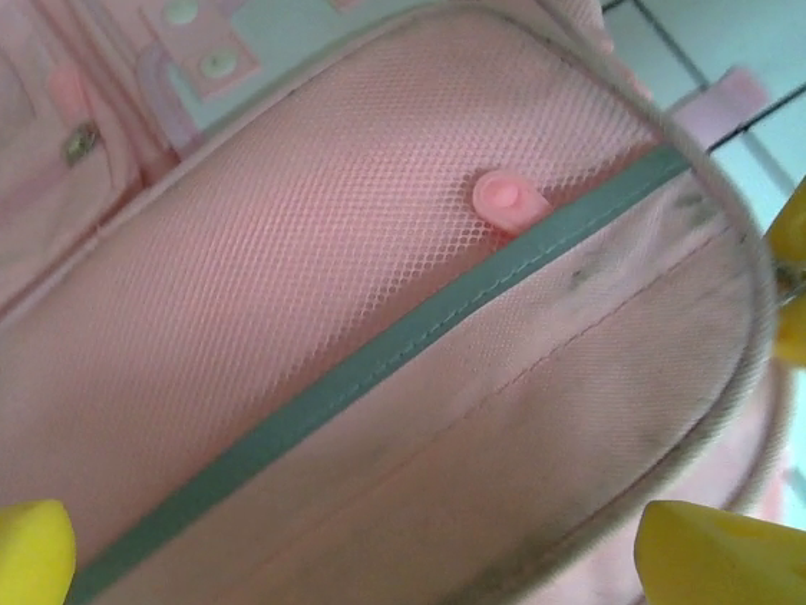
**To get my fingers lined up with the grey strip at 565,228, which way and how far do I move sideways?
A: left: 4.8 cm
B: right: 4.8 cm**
B

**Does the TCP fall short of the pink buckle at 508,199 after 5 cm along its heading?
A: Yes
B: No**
A

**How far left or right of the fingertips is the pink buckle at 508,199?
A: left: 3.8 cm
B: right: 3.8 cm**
B

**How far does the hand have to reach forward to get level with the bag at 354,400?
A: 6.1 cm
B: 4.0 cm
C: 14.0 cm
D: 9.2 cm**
B

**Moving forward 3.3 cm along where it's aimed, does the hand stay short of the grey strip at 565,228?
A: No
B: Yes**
B

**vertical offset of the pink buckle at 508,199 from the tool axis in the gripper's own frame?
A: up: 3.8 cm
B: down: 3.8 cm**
A

